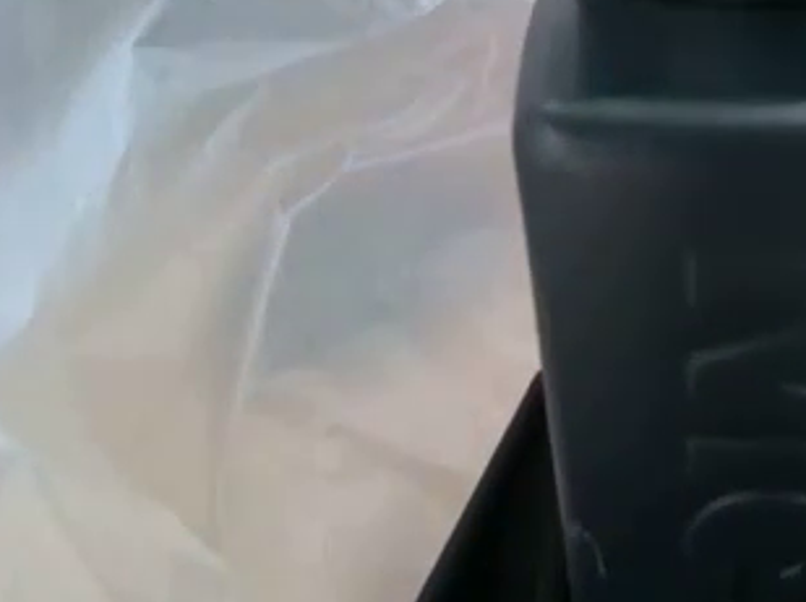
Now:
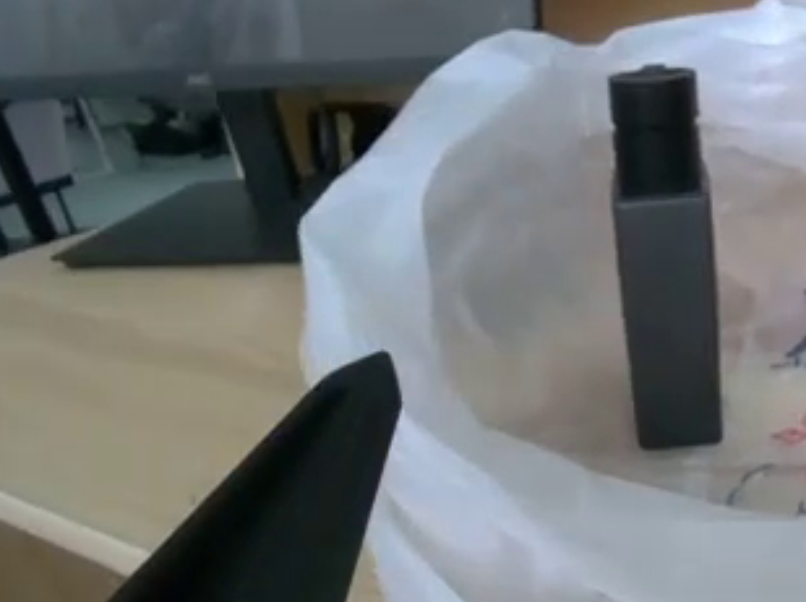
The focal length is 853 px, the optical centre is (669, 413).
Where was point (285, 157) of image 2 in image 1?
out of view
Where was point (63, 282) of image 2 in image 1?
out of view
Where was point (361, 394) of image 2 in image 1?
on the gripper
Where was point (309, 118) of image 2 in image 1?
out of view
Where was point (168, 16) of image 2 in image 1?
out of view
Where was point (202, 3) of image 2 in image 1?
out of view
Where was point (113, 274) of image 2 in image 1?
out of view
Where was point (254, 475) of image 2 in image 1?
on the gripper
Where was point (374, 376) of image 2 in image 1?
on the gripper
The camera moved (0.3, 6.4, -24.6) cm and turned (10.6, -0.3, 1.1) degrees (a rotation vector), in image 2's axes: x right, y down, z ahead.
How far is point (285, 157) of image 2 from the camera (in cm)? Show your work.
Same point in image 1: out of view, so can't triangulate
Estimated depth ≈ 63.3 cm
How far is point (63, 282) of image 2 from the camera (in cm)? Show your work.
Same point in image 1: out of view, so can't triangulate
Estimated depth ≈ 56.6 cm
